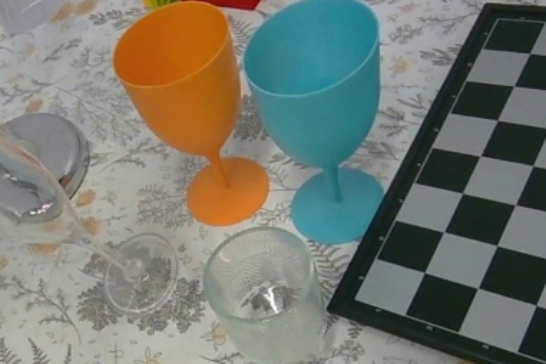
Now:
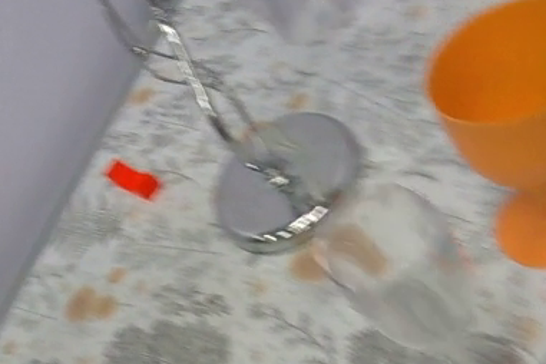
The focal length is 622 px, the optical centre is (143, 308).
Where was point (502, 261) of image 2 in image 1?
[193, 223]
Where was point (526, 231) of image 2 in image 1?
[208, 199]
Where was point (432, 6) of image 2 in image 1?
hidden
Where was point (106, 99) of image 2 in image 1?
out of view
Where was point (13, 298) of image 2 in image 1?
out of view
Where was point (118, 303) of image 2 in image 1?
out of view
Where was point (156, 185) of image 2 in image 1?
out of view
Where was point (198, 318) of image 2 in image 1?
out of view
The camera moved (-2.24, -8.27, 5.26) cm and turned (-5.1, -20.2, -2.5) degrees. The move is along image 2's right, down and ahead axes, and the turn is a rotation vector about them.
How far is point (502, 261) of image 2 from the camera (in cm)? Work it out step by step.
Match in image 1: (193, 223)
Lens distortion: small
Without the rotation = (193, 223) rotated by (5.1, 20.2, 2.5) degrees = (439, 161)
Shift in y = 161 - 261 = -100 px
Pixels from centre = 161 - 308 = -147 px
Depth = (focal length × move down - pixels from centre × move ahead) / shift = (622 × (-8.27) - (-147) × 5.26) / (-100) = (-5143.94 - (-773.22)) / (-100) = -4370.72 / (-100) = 43.7 cm
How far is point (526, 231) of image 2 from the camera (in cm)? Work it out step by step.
Match in image 1: (208, 199)
Lens distortion: small
Without the rotation = (208, 199) rotated by (5.1, 20.2, 2.5) degrees = (460, 133)
Shift in y = 133 - 231 = -98 px
Pixels from centre = 133 - 308 = -175 px
Depth = (focal length × move down - pixels from centre × move ahead) / shift = (622 × (-8.27) - (-175) × 5.26) / (-98) = (-5143.94 - (-920.5)) / (-98) = -4223.44 / (-98) = 43.1 cm
